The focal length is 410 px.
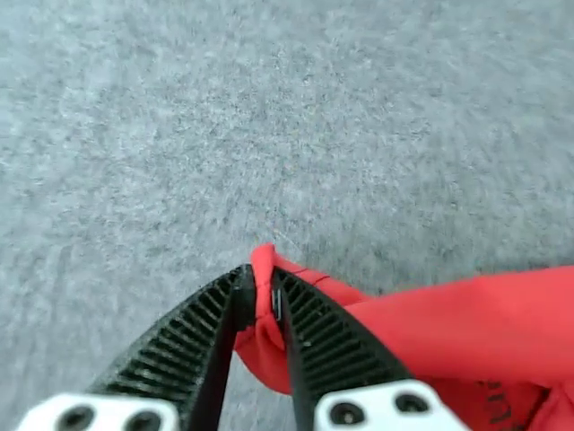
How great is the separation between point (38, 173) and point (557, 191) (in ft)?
0.940

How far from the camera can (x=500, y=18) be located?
279 millimetres

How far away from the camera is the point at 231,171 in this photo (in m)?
0.224

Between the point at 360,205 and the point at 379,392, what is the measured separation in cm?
15.5

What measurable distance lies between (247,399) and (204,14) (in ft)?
0.740

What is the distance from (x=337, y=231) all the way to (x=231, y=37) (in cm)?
14.0

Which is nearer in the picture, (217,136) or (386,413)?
(386,413)

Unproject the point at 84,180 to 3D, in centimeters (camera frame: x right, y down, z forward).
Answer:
(-10.2, -1.6, 21.6)

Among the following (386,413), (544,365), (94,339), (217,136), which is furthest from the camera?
(217,136)

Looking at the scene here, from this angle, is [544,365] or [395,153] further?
[395,153]

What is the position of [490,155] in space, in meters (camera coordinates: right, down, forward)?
(0.124, -0.032, 0.239)

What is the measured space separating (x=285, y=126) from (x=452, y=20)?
143 millimetres

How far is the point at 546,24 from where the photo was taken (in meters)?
0.279

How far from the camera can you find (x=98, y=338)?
19.0 cm

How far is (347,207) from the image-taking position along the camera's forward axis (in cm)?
22.2

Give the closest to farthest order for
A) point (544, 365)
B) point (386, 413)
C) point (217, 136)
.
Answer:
1. point (386, 413)
2. point (544, 365)
3. point (217, 136)

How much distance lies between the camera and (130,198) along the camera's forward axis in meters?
0.215

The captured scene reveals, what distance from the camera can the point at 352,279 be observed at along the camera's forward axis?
0.683 feet

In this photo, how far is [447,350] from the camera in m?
0.147

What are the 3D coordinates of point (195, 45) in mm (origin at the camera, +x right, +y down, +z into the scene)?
(-50, -102, 252)

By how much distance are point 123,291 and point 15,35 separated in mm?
175

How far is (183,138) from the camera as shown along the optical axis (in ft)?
0.752

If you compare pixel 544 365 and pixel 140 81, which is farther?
pixel 140 81
